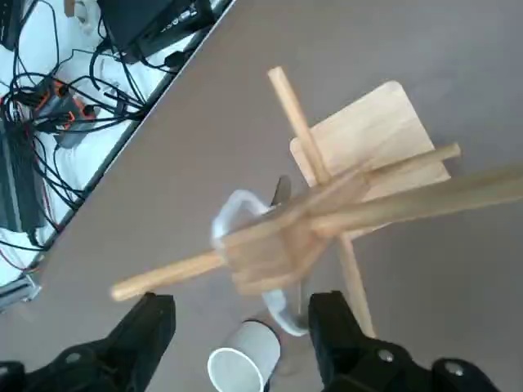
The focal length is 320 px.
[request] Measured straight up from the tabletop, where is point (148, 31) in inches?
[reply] around 1.7 inches
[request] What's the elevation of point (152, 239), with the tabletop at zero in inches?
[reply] around 0.0 inches
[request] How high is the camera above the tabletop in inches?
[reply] around 17.1 inches
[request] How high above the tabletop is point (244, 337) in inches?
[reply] around 1.8 inches
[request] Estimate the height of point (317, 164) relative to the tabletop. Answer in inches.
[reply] around 9.2 inches
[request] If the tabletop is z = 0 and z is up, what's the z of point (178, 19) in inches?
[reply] around 1.0 inches
